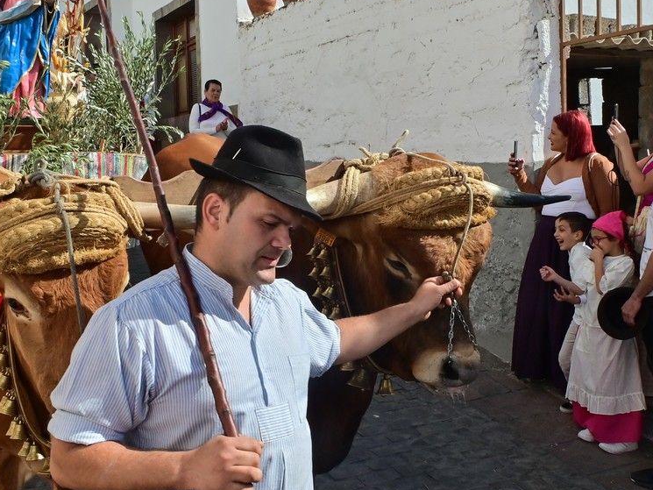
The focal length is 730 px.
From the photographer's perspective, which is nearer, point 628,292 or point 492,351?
point 628,292

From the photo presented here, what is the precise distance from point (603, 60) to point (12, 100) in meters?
7.43

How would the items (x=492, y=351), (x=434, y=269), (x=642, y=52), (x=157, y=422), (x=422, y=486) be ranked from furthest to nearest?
1. (x=642, y=52)
2. (x=492, y=351)
3. (x=422, y=486)
4. (x=434, y=269)
5. (x=157, y=422)

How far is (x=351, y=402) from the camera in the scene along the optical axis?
3.23m

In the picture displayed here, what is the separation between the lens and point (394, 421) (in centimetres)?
524

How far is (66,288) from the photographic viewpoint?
219cm

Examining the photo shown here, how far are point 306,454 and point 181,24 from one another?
38.6 feet

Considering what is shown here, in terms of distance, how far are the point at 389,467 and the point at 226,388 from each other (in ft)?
10.3

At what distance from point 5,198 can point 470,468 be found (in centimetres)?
326

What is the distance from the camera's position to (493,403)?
5.61m

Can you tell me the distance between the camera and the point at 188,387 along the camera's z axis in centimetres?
160

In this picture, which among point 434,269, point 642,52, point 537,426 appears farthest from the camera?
point 642,52

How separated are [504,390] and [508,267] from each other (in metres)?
1.03

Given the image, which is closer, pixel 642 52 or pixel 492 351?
pixel 492 351

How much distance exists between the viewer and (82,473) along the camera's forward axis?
1.49 m

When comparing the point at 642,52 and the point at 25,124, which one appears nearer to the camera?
the point at 25,124

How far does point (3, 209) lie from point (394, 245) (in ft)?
4.59

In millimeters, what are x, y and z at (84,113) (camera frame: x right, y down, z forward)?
(-1608, -873, 4737)

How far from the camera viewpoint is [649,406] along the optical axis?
5.10m

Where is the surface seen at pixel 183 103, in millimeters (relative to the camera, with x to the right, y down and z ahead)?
(-2521, -2486, 12691)

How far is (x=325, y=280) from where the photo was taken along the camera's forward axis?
295 centimetres

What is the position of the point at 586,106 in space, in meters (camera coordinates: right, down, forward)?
(3.75, -2.01, 10.89)

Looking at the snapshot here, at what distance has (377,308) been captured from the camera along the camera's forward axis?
2871mm
